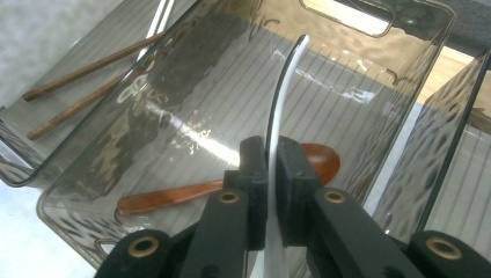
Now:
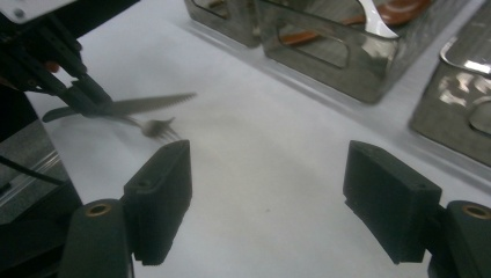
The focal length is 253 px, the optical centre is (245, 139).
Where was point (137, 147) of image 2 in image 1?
out of view
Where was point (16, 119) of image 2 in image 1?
out of view
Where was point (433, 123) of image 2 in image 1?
out of view
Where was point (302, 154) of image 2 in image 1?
out of view
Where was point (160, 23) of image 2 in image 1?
out of view
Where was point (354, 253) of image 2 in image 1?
out of view
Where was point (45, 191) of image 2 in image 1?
out of view
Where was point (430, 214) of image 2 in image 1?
on the gripper
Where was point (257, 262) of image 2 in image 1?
out of view
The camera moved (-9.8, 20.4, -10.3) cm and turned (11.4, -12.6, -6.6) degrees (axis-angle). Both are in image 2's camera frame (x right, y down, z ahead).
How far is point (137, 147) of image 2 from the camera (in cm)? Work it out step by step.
In image 1: out of view, so can't triangulate
Depth ≈ 27.8 cm
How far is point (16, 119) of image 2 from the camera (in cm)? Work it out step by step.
In image 1: out of view, so can't triangulate
Depth ≈ 123.1 cm
